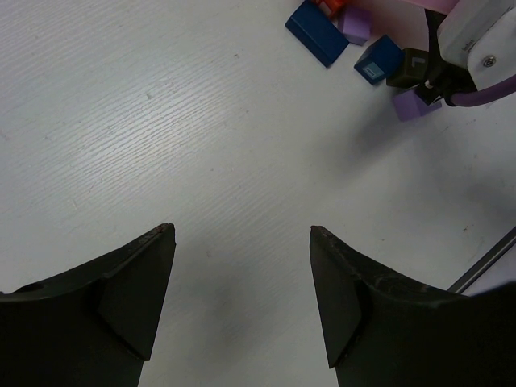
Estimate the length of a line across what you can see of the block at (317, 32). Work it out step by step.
Actual span ≈ 3.3 cm
Opposite edges: (305, 45), (330, 20)
Span in pixels = sqrt((330 - 305)^2 + (45 - 20)^2) = 35 px
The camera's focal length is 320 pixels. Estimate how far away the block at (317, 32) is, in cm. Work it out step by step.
Depth = focal length * actual span / span in pixels = 320 * 3.3 / 35 = 30.2 cm
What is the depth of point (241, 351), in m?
0.304
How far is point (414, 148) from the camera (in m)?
0.350
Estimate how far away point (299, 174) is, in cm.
31.6
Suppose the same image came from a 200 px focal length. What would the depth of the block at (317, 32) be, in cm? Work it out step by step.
Depth = focal length * actual span / span in pixels = 200 * 3.3 / 35 = 18.9 cm
